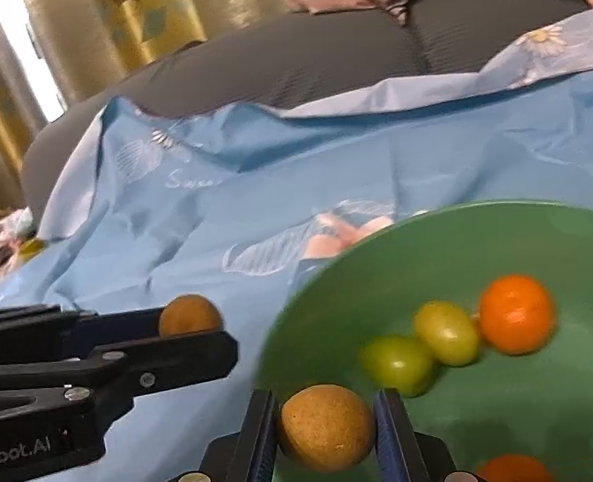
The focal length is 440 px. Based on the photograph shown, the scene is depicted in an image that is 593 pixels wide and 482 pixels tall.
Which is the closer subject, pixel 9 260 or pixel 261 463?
pixel 261 463

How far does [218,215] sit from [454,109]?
0.337 meters

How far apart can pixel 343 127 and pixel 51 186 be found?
0.540 metres

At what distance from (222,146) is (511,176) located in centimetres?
39.0

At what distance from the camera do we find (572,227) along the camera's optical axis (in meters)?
0.202

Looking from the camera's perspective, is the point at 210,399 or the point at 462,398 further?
the point at 210,399

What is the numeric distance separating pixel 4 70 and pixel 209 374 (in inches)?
48.47

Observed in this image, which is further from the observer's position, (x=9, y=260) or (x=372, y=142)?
(x=9, y=260)

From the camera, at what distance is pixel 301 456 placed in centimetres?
9.8

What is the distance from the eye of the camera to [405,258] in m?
0.246

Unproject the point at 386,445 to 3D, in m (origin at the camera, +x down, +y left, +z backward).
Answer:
(0.046, -0.020, -0.089)

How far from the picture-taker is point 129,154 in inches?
25.71

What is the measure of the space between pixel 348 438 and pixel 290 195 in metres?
0.418

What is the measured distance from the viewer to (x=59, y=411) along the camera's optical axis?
0.082 meters

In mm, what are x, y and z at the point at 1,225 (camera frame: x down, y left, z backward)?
(-52, 633, -780)

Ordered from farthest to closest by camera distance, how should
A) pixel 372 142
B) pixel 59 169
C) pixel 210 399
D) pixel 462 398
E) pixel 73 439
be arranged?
1. pixel 59 169
2. pixel 372 142
3. pixel 210 399
4. pixel 462 398
5. pixel 73 439

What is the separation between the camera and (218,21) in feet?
3.234

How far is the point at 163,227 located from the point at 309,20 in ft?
1.246

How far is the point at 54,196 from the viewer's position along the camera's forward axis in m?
0.694

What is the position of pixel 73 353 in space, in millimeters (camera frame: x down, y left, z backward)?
(41, 87, -148)

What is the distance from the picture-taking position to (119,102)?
0.639m

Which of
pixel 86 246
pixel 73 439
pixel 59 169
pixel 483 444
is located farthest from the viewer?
pixel 59 169

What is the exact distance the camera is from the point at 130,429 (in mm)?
286
